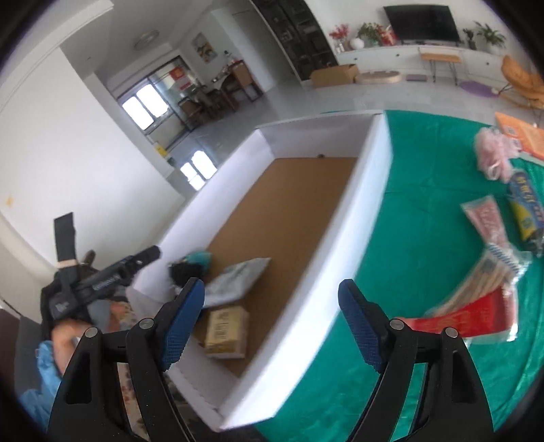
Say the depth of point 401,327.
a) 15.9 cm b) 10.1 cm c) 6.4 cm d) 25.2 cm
c
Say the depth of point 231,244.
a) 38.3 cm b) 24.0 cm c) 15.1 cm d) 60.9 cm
a
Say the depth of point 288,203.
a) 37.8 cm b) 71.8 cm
a
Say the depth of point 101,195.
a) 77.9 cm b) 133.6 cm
b
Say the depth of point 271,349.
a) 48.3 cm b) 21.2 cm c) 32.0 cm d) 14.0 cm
d
